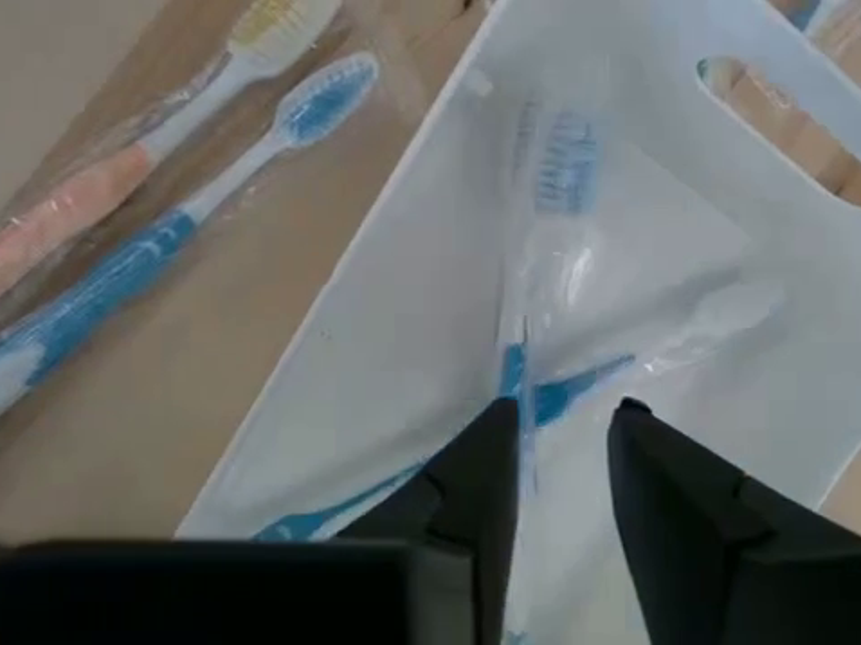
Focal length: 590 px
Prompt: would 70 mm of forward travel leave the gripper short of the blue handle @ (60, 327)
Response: No.

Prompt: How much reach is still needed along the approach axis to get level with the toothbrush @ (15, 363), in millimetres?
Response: 45

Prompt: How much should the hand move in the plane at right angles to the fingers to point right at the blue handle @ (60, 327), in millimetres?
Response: 131 to the left; 0 up

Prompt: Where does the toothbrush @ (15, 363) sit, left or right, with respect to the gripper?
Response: left

